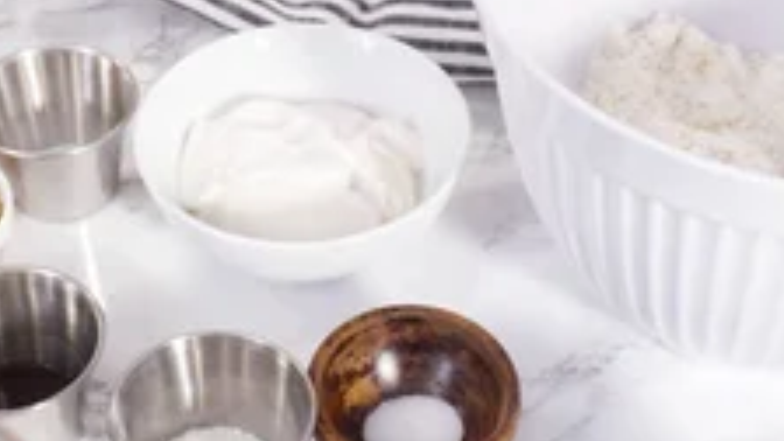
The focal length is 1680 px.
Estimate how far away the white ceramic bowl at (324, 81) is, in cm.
81.2
